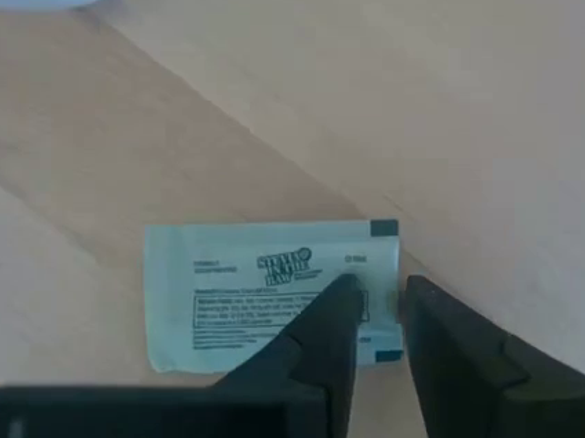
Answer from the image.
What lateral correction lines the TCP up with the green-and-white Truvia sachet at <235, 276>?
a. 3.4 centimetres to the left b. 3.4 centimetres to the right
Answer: a
